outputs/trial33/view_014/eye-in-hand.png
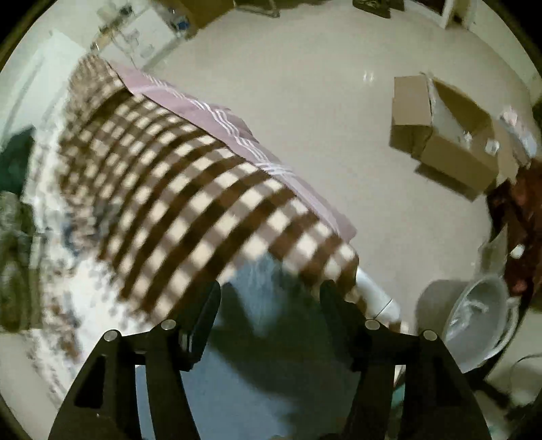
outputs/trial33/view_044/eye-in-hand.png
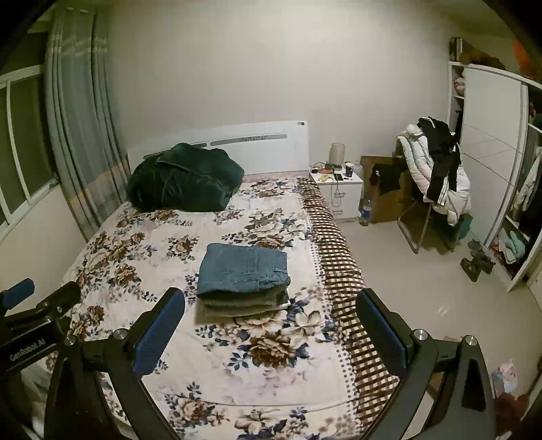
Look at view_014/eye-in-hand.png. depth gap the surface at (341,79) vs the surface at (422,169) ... 4 in.
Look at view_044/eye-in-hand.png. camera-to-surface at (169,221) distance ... 50 in.
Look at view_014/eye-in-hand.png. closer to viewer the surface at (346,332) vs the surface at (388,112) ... The surface at (346,332).
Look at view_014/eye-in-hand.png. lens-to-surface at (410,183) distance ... 18 in.
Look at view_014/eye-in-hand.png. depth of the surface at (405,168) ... 19 in.
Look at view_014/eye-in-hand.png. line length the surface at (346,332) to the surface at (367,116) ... 25 in.
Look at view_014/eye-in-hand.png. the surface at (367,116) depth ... 21 in.
